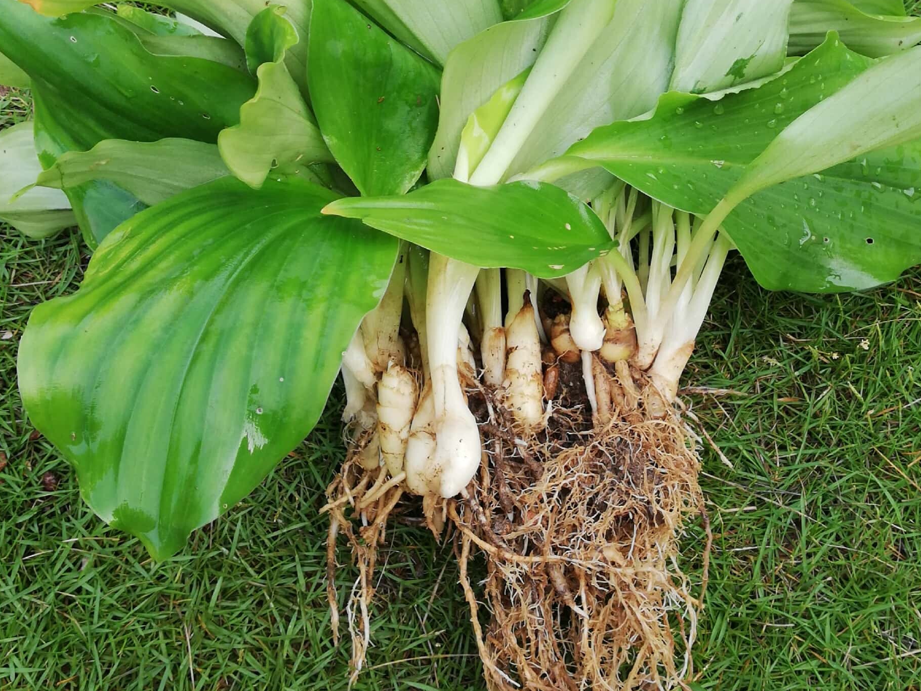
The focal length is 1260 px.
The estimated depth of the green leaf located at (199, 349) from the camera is 13.7in.
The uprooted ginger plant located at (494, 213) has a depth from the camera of 14.1in.
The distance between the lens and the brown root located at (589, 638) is 16.4in.
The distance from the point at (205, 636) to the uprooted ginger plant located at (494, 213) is 7.6in.
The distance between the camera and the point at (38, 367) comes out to 13.3in.
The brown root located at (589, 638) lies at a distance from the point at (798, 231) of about 5.9in.
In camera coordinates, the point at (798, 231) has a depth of 16.2in.
